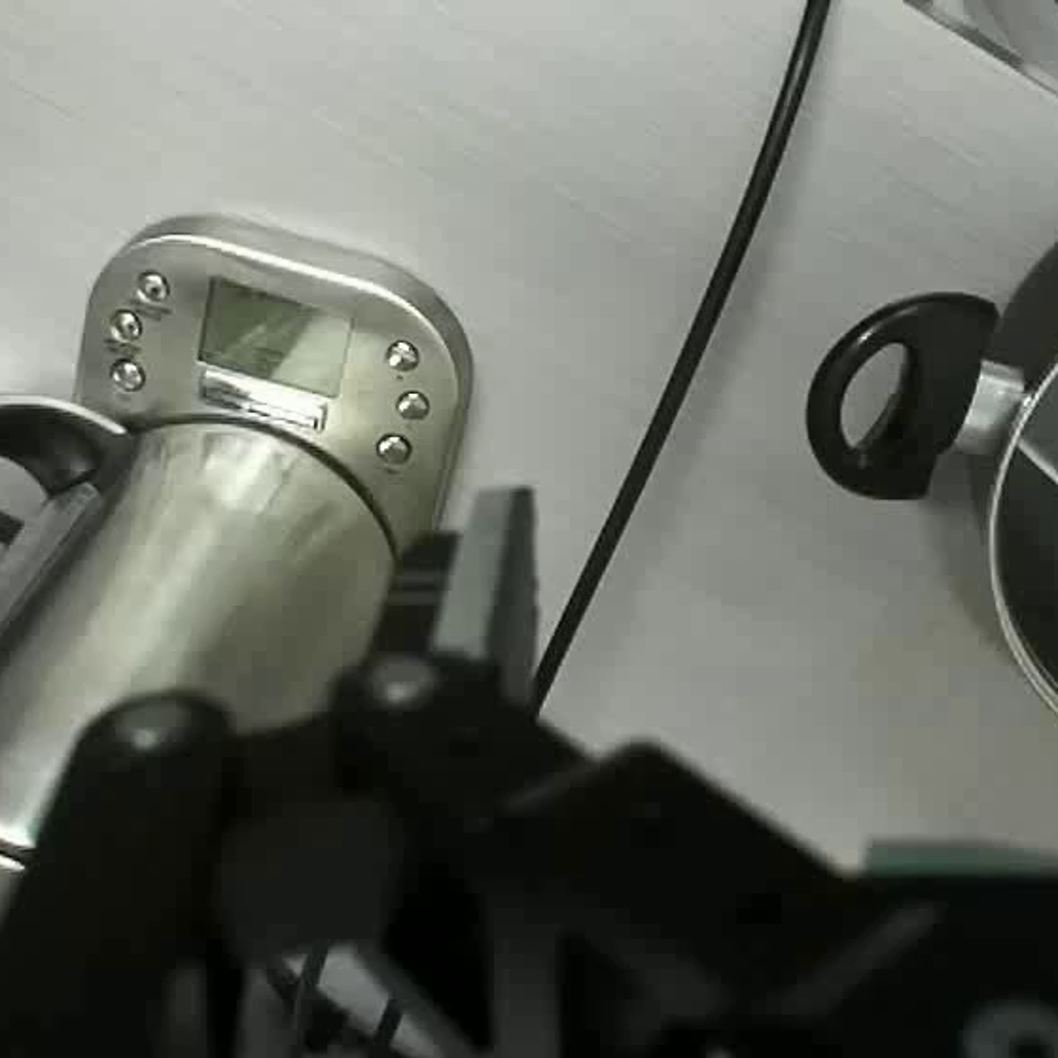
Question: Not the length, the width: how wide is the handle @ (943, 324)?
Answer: 54 millimeters

